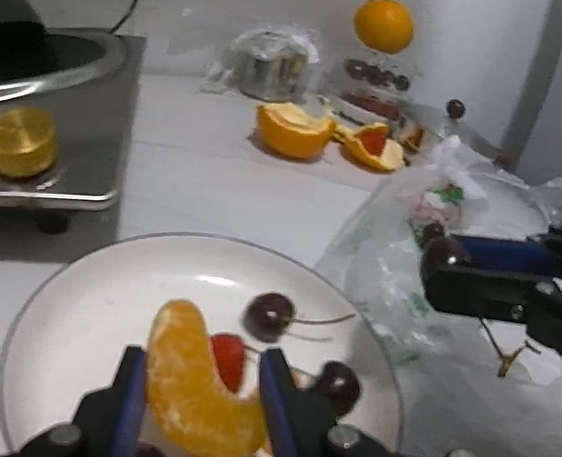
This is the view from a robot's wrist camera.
(1) distance camera the orange segment near x=197, y=394
Solution: Around 0.104 m.
(2) distance camera the point at x=500, y=164
Solution: Around 0.581 m.
(3) distance camera the point at x=204, y=170
Solution: Around 0.376 m.
(4) distance camera the white plate near x=86, y=296
Solution: Around 0.191 m.
(5) distance camera the point at x=398, y=280
Solution: Around 0.312 m.
(6) distance camera the point at x=130, y=339
Solution: Around 0.193 m.
(7) Would you say the point at x=256, y=173 or the point at x=410, y=256 is farther from the camera?
Solution: The point at x=256, y=173.
(8) Based on this photo, what's the distance between the point at x=130, y=339 and the orange segment near x=197, y=394?
Solution: Around 0.104 m.
